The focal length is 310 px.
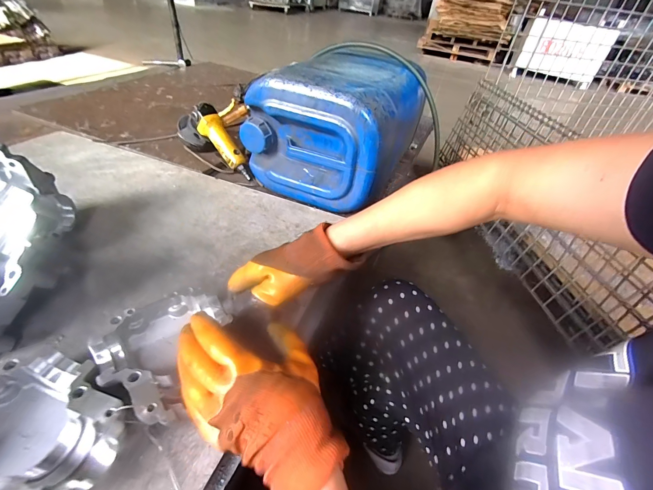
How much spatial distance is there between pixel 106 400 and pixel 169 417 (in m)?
0.06

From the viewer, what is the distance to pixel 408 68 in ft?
2.33

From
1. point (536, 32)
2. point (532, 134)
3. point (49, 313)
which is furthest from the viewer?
point (536, 32)

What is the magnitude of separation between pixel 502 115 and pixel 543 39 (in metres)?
0.52

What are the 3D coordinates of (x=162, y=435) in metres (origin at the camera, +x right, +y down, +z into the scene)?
(-0.161, 0.187, 0.306)

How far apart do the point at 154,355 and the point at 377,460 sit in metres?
0.54

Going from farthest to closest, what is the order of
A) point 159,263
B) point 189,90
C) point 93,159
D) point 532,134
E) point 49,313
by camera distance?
1. point 189,90
2. point 532,134
3. point 93,159
4. point 159,263
5. point 49,313

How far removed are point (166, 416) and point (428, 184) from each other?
0.34 metres

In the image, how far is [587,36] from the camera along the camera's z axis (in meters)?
1.28

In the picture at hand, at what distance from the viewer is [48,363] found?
1.041 feet

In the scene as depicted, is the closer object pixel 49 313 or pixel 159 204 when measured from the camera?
pixel 49 313

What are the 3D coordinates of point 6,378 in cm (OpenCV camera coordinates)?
(-30.9, 12.9, 30.2)

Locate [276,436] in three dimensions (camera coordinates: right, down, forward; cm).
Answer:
(-3.7, 14.2, 23.1)

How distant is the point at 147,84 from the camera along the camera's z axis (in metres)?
1.10

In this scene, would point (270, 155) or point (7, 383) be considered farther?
point (270, 155)

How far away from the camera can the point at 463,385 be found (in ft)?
1.41

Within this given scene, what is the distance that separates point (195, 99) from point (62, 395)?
1.00 meters

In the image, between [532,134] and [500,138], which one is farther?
[500,138]

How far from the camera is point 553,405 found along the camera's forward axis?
7.91 inches

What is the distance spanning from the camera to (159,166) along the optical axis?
0.71 metres

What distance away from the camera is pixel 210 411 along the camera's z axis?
0.25 meters

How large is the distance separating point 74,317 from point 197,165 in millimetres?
428

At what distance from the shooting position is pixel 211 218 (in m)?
0.58
